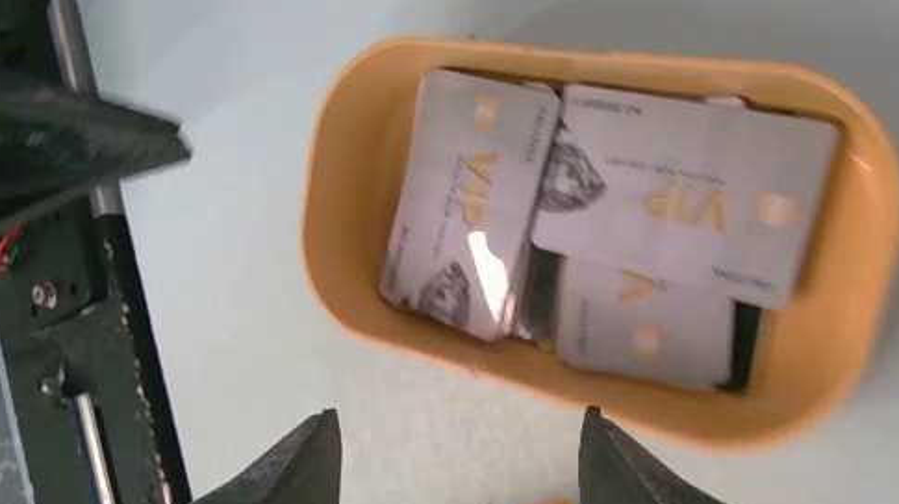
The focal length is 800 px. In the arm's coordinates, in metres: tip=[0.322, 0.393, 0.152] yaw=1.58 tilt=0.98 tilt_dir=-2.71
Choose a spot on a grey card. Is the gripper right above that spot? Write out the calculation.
Grey card: pixel (484, 117)
Going straight down, the gripper lands at: (658, 382)
Error right in the image ≈ -0.059 m
Error up in the image ≈ 0.090 m
Image right, in the arm's axes = (cos(yaw), sin(yaw)) = (cos(1.58), sin(1.58)) = (-0.009, 1.000)
Image up, in the arm's axes = (-sin(yaw), cos(yaw)) = (-1.000, -0.009)
Move = error right × image right + error up × image up = -0.059 × (-0.009, 1.000) + 0.090 × (-1.000, -0.009) = (-0.089, -0.060) m
New position = tip + move = (0.322, 0.393) + (-0.089, -0.060) = (0.233, 0.333) m
Distance to move = √((-0.089)² + (-0.060)²) = 0.107 m
Lined up (within 0.02 m)? 0.107 ≥ 0.02, so no
